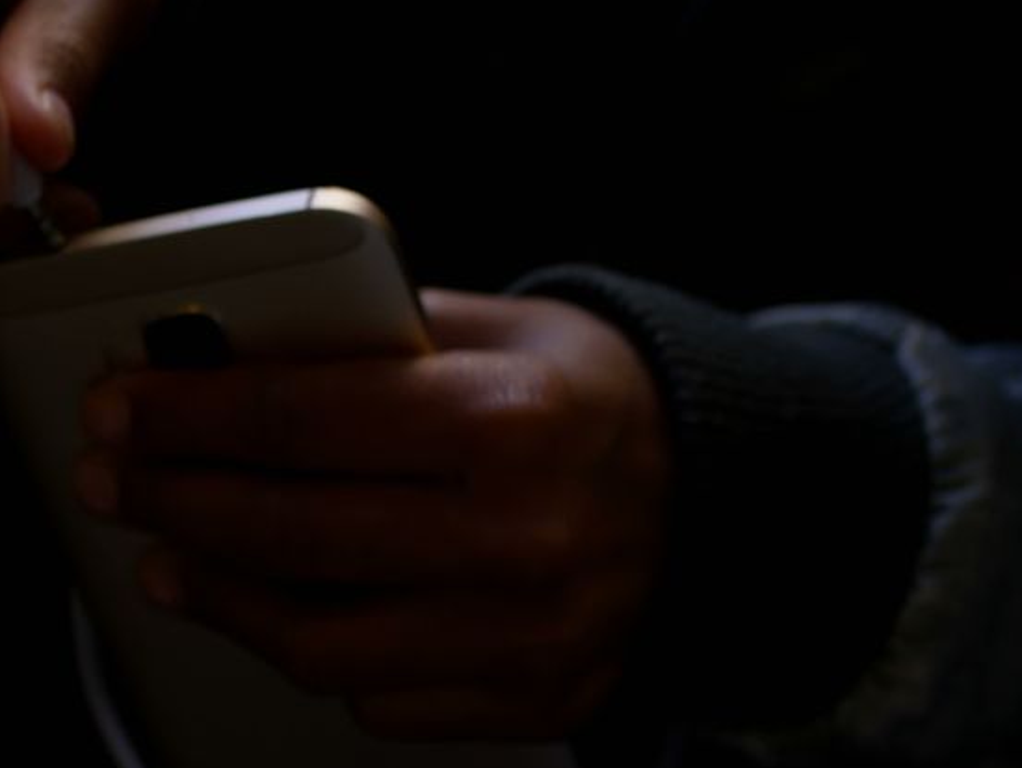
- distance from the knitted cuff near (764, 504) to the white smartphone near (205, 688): 11.4 cm
